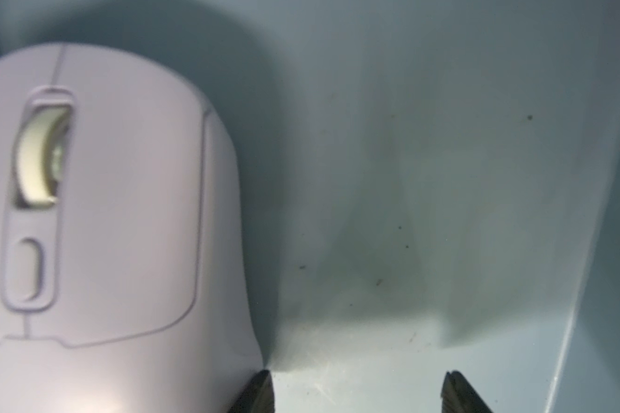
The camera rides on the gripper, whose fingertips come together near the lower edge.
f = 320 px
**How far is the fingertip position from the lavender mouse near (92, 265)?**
7.4cm, roughly.

